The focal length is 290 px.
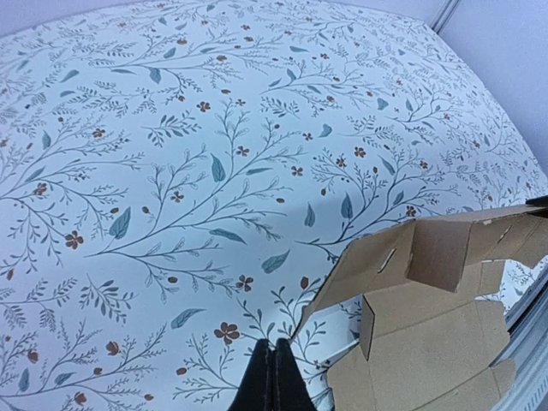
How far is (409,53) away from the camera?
1.742 feet

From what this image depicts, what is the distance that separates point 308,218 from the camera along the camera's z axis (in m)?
0.289

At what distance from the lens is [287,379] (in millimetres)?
67

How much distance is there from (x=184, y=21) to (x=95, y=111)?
0.237m

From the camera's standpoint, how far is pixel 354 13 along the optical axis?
22.36 inches

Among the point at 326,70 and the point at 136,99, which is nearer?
the point at 136,99

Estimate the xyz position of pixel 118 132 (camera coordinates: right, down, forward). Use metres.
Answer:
(-0.170, -0.077, 0.290)

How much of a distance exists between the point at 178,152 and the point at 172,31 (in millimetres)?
251

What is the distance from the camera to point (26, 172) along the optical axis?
24.2 centimetres

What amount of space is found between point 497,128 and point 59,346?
79.2 centimetres

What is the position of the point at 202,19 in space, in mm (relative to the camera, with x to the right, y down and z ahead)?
(-118, -313, 427)

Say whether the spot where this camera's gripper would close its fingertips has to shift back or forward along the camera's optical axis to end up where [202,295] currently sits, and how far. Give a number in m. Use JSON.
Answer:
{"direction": "forward", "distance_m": 0.141}

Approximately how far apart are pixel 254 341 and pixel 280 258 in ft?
0.259

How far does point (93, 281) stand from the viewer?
216mm

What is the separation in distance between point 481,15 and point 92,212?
0.988 metres

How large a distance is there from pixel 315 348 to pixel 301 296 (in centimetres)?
4.8

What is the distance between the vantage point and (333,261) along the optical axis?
27.3 cm

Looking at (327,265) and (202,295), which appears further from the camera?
(327,265)

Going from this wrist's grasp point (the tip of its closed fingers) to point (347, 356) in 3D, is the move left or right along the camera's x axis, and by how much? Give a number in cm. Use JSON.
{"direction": "right", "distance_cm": 6.7}

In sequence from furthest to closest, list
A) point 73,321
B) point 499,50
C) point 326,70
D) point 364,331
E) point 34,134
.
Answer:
point 499,50 → point 326,70 → point 34,134 → point 364,331 → point 73,321

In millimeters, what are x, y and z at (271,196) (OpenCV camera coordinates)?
(1, -5, 292)

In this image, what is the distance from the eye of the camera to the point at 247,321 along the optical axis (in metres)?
0.232

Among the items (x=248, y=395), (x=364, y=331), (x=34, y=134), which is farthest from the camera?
(x=34, y=134)

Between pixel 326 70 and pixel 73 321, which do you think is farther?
pixel 326 70

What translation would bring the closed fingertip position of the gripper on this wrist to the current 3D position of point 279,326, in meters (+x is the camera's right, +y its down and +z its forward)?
(0.007, 0.055, 0.142)

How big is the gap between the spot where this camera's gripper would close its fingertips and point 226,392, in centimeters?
15.2

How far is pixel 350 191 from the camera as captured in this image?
0.317m
